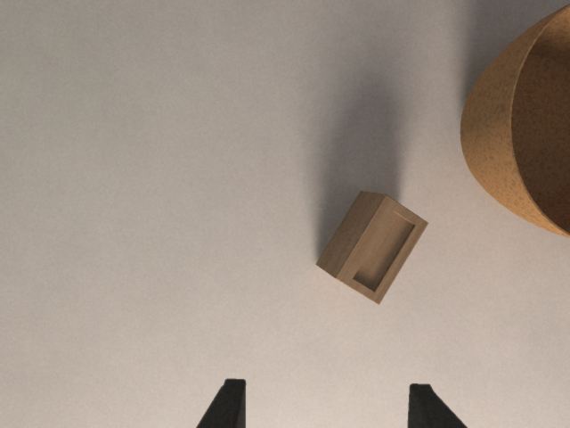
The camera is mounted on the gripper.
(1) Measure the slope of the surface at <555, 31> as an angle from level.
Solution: 73 deg
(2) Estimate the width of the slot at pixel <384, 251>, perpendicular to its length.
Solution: 20 millimeters
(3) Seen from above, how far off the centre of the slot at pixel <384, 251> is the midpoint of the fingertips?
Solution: 100 millimeters
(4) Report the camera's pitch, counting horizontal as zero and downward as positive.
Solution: 77 deg
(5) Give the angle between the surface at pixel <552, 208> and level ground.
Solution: 69 deg
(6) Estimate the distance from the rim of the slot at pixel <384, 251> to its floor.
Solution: 4 millimeters
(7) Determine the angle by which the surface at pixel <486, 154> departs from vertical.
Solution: 10 deg
